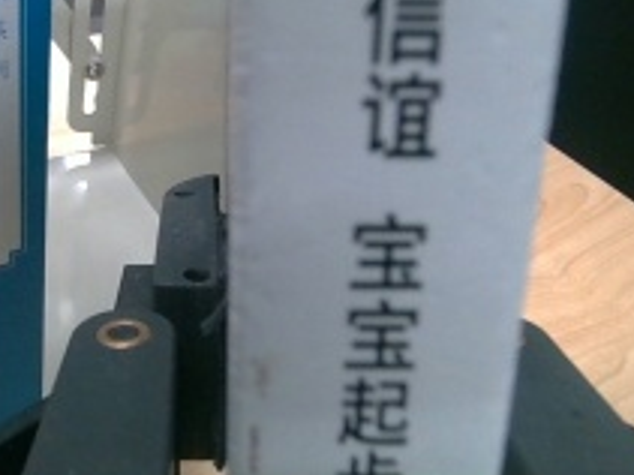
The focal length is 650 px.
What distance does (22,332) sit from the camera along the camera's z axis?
121 mm

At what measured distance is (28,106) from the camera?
0.291 feet

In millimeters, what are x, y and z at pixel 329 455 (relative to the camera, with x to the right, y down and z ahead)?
(1, 17, 52)

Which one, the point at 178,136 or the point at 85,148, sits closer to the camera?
the point at 178,136

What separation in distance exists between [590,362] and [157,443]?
0.298m

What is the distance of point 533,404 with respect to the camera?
0.068 metres

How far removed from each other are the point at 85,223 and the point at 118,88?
70 mm

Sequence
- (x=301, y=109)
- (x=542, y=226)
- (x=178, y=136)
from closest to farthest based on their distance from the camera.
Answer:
(x=301, y=109)
(x=178, y=136)
(x=542, y=226)

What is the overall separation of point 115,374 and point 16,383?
3.11 inches

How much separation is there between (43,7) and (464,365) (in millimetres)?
69

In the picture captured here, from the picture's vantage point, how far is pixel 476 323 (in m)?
0.048

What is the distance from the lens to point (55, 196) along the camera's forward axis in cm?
28.7

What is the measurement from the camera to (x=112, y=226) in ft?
0.933

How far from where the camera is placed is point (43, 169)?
0.322ft

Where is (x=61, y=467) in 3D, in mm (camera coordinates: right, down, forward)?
(-22, 20, 54)

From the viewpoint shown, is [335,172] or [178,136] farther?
[178,136]

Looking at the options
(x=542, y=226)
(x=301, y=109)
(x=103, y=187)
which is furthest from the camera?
(x=542, y=226)

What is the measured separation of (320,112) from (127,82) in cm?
27.4

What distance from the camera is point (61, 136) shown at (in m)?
0.321

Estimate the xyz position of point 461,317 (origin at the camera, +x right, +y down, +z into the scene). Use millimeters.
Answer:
(10, 5, 48)

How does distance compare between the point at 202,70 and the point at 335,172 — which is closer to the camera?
the point at 335,172

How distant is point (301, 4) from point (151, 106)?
0.839 ft

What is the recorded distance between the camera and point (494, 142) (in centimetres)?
4.3
